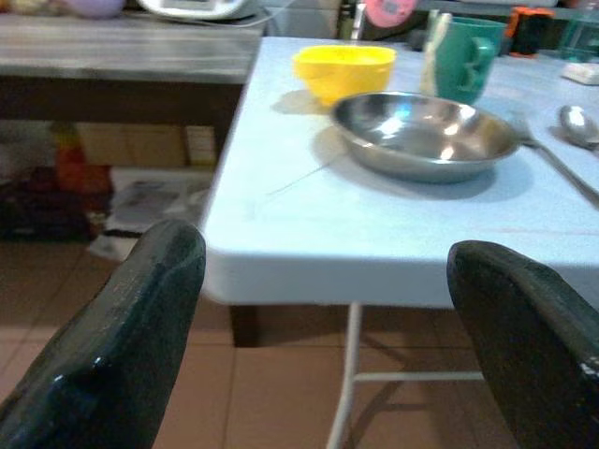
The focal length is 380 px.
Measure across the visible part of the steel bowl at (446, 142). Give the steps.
Physical size: about 13.9 cm
Endpoints: (334, 124), (511, 153)
Size in the image = sqrt((511 - 334)^2 + (153 - 124)^2) = 179 px
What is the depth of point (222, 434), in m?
0.825
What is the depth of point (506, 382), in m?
0.076
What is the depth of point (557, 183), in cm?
30.3
